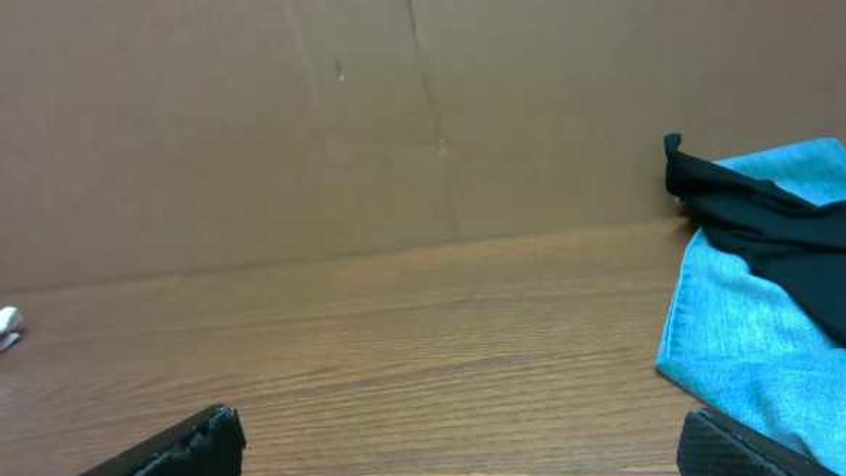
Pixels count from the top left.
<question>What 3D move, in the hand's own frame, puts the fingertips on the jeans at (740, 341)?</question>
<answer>right 21.3 centimetres, down 13.4 centimetres and forward 22.9 centimetres</answer>
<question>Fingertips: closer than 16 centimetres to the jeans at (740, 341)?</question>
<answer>no</answer>
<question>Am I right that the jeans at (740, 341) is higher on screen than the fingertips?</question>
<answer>yes</answer>
